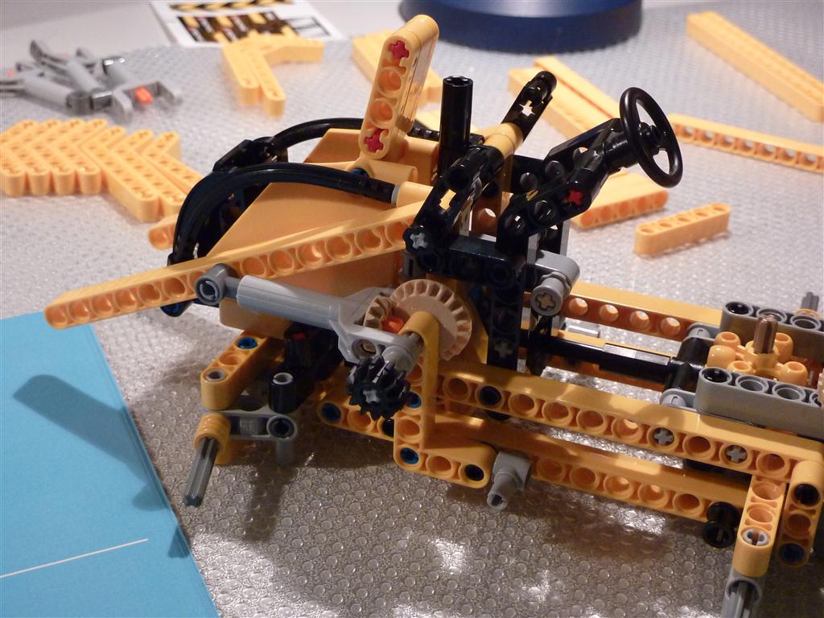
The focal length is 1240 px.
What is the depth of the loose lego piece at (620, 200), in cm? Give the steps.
Endpoints: (573, 219), (668, 194)
Actual span ~ 3.5 cm
Span in the image = sqrt((668 - 573)**2 + (219 - 194)**2) = 98 px
Distance from the camera = focal length * actual span / span in the image = 1240 * 3.5 / 98 = 44.3 cm
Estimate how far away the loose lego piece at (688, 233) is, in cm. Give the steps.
Endpoints: (634, 243), (730, 217)
Actual span ~ 3.4 cm
Span in the image = sqrt((730 - 634)**2 + (243 - 217)**2) = 99 px
Distance from the camera = focal length * actual span / span in the image = 1240 * 3.4 / 99 = 42.6 cm
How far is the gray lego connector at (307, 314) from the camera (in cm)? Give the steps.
Endpoints: (198, 301), (417, 337)
Actual span ~ 5.1 cm
Span in the image = sqrt((417 - 198)**2 + (337 - 301)**2) = 222 px
Distance from the camera = focal length * actual span / span in the image = 1240 * 5.1 / 222 = 28.5 cm
